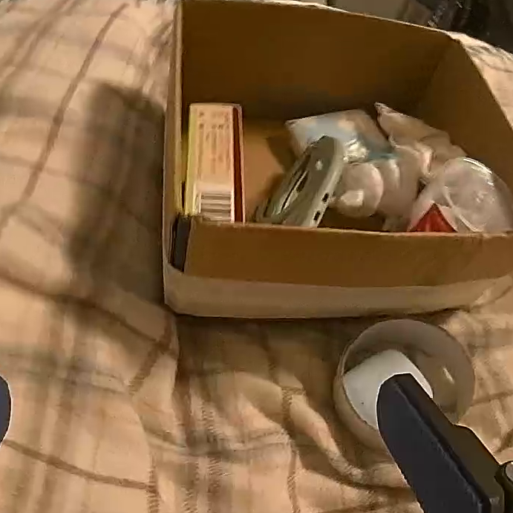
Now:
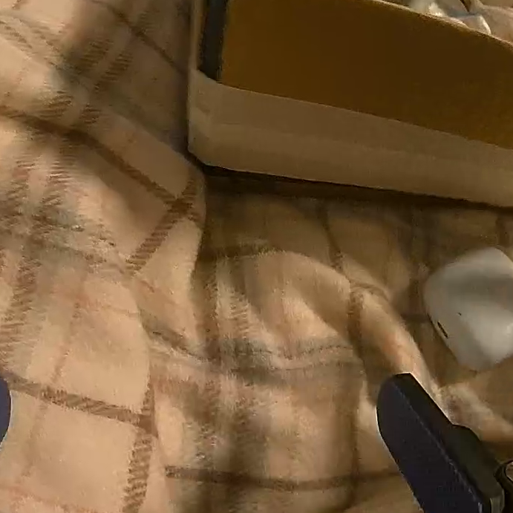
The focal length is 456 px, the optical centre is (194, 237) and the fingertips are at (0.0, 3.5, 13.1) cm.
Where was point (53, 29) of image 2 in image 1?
[60, 215]
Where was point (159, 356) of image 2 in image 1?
[156, 447]
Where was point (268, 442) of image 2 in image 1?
[233, 498]
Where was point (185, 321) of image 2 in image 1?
[170, 423]
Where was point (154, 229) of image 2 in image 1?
[144, 362]
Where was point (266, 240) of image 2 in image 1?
[223, 364]
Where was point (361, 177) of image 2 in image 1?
[289, 313]
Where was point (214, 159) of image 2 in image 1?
[183, 310]
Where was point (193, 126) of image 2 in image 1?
[167, 291]
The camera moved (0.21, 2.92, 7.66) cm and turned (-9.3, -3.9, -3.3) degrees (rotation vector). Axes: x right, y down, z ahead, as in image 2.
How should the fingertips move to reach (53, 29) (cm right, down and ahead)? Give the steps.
Match in image 1: (60, 215)
Lens distortion: too large to triangulate
Depth ~ 16.9 cm
Right of the camera ~ -5.8 cm
Down from the camera ~ -8.6 cm
Offset = (right, down, depth) - fingertips = (-5.8, -8.6, 16.9) - (0.0, 3.5, 13.1) = (-5.8, -12.1, 3.8) cm
Is that point where the fingertips would close? no
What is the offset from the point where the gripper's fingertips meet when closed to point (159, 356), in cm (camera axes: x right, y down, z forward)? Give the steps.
Match in image 1: (156, 447)
Lens distortion: too large to triangulate
Depth ~ 14.2 cm
Right of the camera = (x - centre x) * depth / focal length = (159 - 194) * 14.2 / 456 = -1.1 cm
Down from the camera = (y - centre y) * depth / focal length = (356 - 237) * 14.2 / 456 = 3.7 cm
Offset = (right, down, depth) - fingertips = (-1.1, 3.7, 14.2) - (0.0, 3.5, 13.1) = (-1.1, 0.2, 1.1) cm
Is that point where the fingertips would close? maybe
